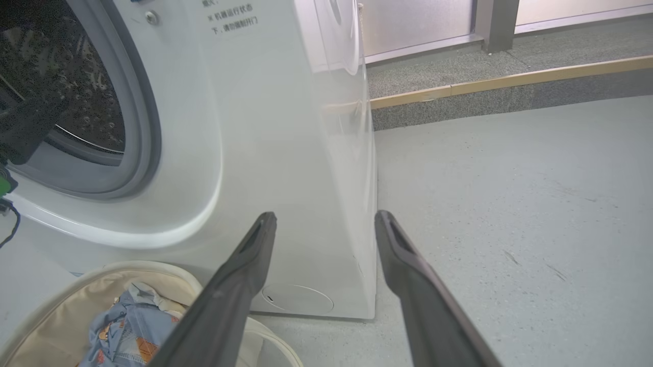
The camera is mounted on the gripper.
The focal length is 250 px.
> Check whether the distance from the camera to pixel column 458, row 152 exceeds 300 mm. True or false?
true
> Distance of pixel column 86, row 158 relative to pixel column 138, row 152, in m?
0.149
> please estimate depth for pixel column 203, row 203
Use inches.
11.0
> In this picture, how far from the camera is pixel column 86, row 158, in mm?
318
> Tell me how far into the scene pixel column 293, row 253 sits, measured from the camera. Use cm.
28.2
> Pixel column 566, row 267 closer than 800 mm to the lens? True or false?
true
